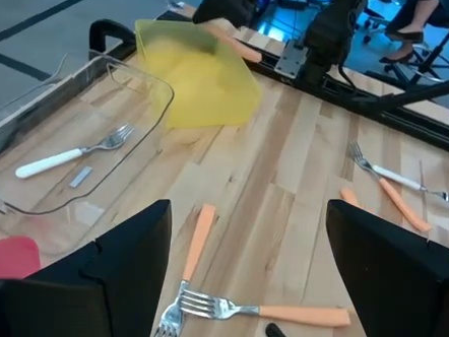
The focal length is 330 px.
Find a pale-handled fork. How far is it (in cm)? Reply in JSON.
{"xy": [174, 320], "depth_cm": 35.3}
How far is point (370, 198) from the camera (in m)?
0.548
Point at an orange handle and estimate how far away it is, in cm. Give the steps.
Location: (325, 317)
Edges: (260, 314), (348, 318)
Apparent size = sqrt((348 - 260)^2 + (318 - 314)^2) = 88 px
Physical size ≈ 10.7 cm
Depth = focal length * physical size / apparent size = 330 * 10.7 / 88 = 40.1 cm
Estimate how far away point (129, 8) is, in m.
2.548
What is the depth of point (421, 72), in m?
2.452
